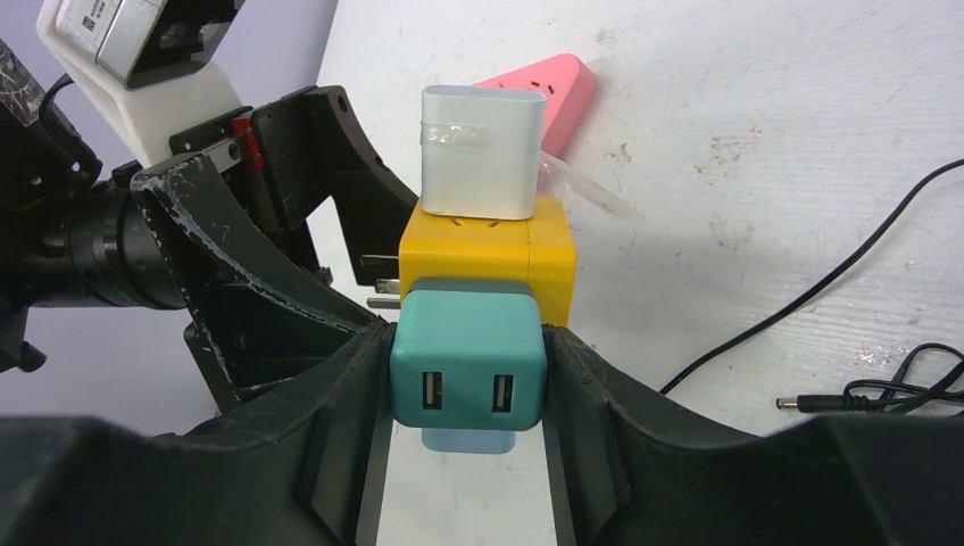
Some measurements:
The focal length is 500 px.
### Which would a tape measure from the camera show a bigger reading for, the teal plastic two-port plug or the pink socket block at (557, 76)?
the pink socket block

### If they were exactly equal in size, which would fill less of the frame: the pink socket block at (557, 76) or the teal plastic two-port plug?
the pink socket block

